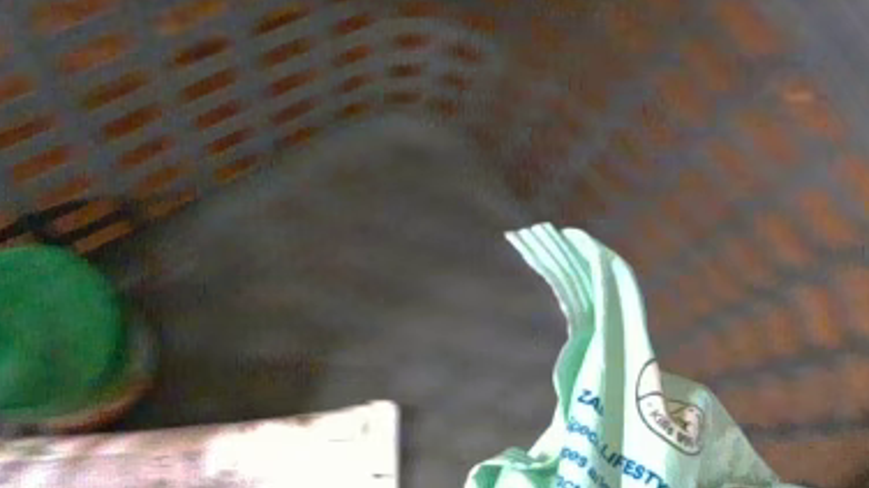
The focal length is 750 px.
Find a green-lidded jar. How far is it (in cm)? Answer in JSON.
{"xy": [40, 355], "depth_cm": 28.7}
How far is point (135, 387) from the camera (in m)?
0.342
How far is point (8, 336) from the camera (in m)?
0.285
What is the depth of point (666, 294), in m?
0.384
